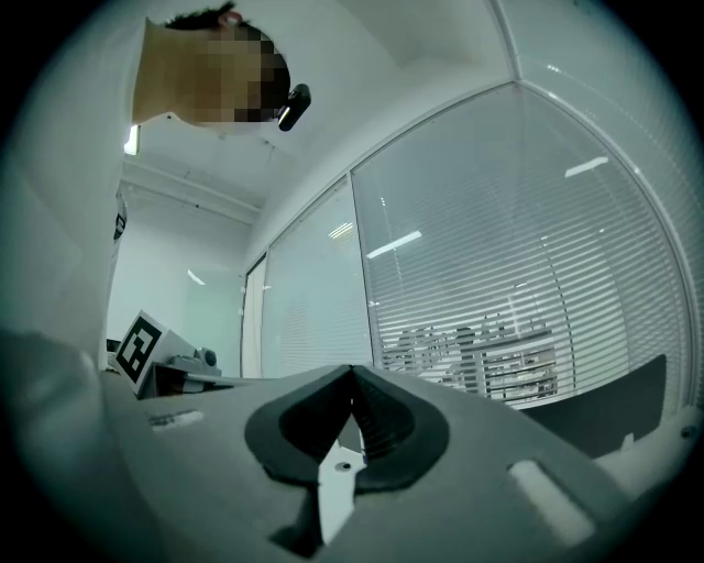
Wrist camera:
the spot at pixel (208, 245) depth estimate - 215.2 centimetres
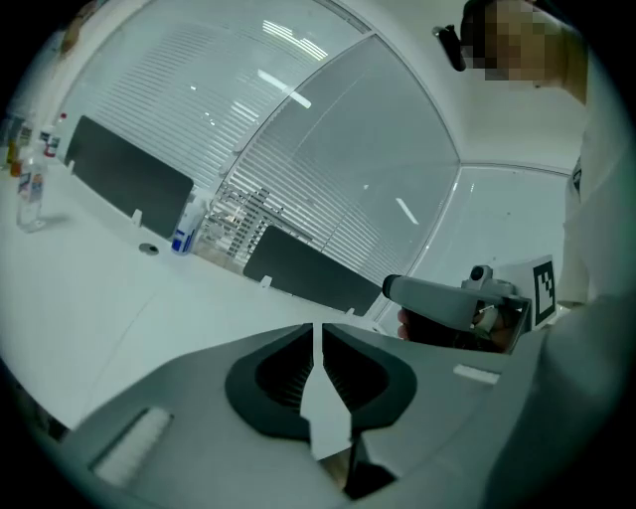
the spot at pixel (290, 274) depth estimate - 65.7 centimetres
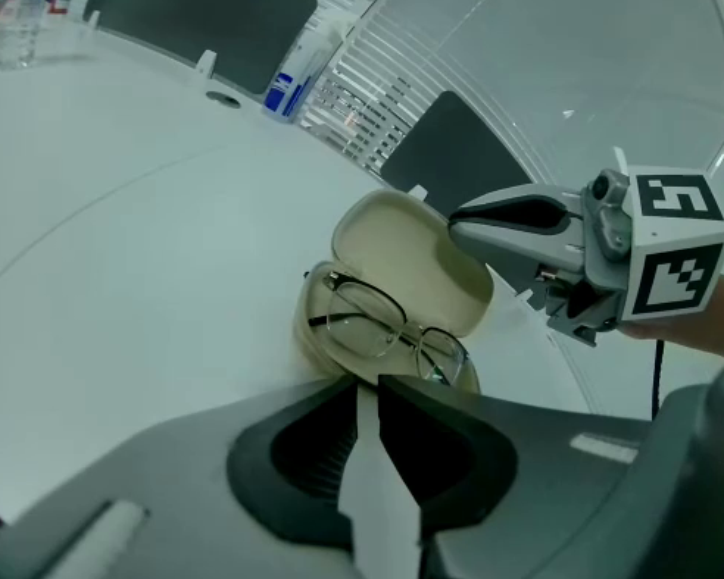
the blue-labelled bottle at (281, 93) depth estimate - 32.0 centimetres
